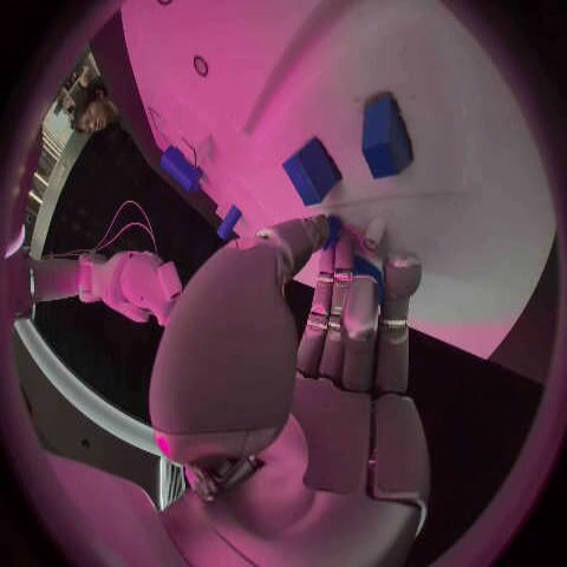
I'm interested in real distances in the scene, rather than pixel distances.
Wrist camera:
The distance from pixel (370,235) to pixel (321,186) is 0.037 m.
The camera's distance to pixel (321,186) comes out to 0.066 m.
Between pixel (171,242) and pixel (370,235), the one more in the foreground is pixel (370,235).
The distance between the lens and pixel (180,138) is 0.103 m.
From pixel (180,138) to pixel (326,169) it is 0.135 m.
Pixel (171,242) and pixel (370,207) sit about 0.642 m from each other.
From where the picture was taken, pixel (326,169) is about 0.065 m away.
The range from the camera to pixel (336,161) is 0.064 m.
